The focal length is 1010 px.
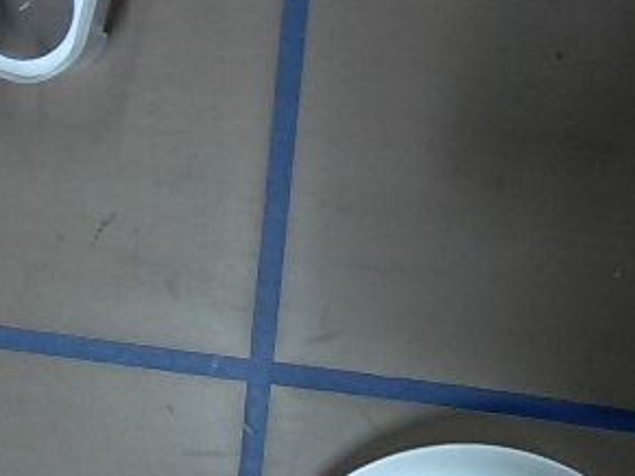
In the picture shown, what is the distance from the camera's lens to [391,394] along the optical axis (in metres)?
0.418

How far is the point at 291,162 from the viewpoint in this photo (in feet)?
1.335

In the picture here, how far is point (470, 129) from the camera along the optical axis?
39.7 centimetres

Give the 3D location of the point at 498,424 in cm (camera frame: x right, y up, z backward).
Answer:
(7.6, -7.8, -41.5)

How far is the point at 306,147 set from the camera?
1.330 ft

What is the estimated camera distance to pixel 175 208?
415 mm

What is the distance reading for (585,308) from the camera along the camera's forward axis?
40.4 cm

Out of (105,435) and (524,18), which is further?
(105,435)

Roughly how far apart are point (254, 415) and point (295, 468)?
0.095ft

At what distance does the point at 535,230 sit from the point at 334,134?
0.089 meters

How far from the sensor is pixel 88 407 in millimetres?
433

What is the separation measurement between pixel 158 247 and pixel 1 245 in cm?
6.5

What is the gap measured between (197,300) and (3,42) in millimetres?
122

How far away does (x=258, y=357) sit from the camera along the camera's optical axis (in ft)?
1.384

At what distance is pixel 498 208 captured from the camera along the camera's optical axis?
401mm

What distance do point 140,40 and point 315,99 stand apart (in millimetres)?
71

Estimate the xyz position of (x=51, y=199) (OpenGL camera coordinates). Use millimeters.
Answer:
(-107, 15, -420)

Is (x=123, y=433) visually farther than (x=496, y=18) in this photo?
Yes

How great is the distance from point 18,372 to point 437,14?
0.227 m

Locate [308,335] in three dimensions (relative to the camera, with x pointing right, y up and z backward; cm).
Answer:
(-0.4, -4.0, -41.8)
